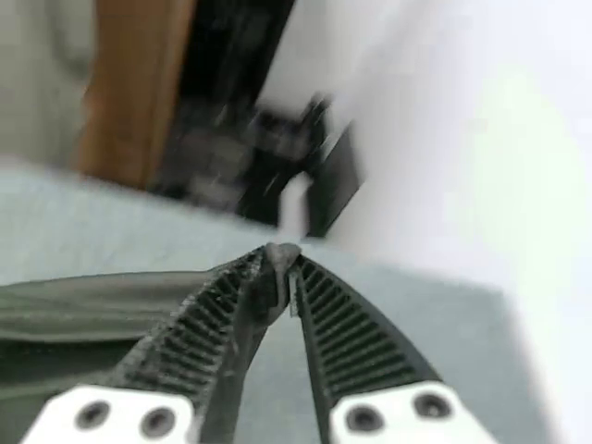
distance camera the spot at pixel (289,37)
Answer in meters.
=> Approximately 1.650 meters.
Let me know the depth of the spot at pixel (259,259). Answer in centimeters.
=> The depth is 13.2 centimeters.
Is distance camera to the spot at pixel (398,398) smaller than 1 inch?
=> nope
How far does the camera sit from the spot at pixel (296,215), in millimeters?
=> Close to 1501 millimeters.
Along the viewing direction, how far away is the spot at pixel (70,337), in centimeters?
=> Approximately 35.6 centimeters.
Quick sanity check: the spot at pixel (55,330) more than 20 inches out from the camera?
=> nope
